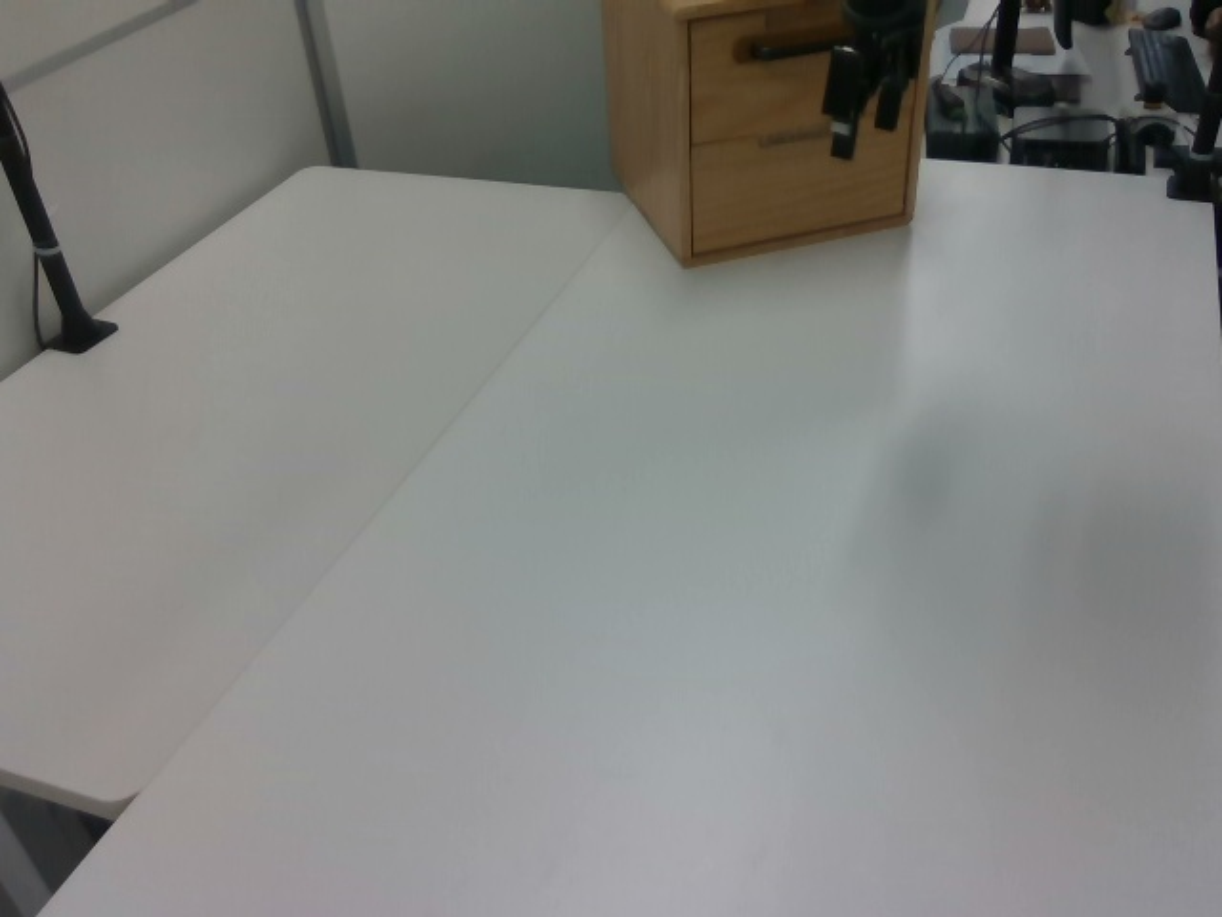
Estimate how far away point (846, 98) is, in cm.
105.3
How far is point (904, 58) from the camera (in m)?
1.096
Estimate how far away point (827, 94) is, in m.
1.063
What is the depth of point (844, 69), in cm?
104.4
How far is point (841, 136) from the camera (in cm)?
109.3
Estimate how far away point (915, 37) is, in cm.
112.1
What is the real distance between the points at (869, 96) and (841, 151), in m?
0.056
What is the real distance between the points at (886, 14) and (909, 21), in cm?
2.4
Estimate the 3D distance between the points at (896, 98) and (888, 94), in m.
0.009
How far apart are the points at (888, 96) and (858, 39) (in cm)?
11.1
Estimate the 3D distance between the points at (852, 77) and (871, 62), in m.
0.035
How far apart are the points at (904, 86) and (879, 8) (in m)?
0.123
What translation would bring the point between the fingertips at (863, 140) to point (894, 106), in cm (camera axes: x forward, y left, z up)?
1.0, -3.2, 3.7
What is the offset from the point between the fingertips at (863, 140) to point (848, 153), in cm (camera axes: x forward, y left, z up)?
-3.9, 2.3, -2.3
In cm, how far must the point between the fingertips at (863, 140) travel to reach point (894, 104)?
5.1
